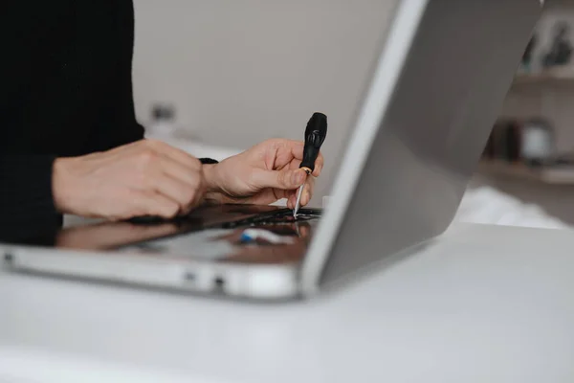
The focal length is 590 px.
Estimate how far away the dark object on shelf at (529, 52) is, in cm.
316.8
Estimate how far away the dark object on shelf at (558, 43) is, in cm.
309.2
